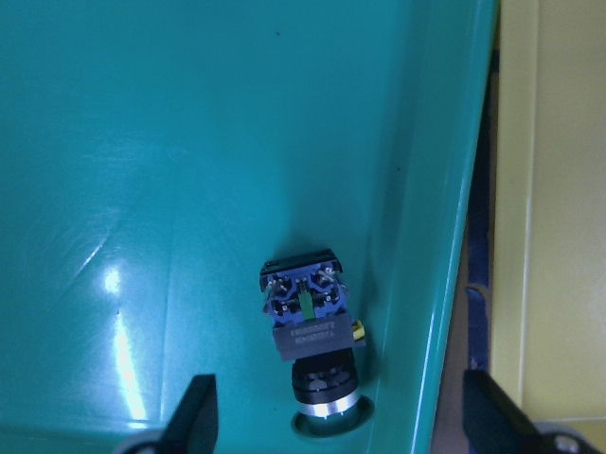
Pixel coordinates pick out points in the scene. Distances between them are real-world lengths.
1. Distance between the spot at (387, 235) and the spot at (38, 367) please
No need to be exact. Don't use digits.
Eighteen centimetres.
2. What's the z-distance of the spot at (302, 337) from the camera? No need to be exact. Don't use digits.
Eighteen centimetres.
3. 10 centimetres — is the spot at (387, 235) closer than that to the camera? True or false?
False.
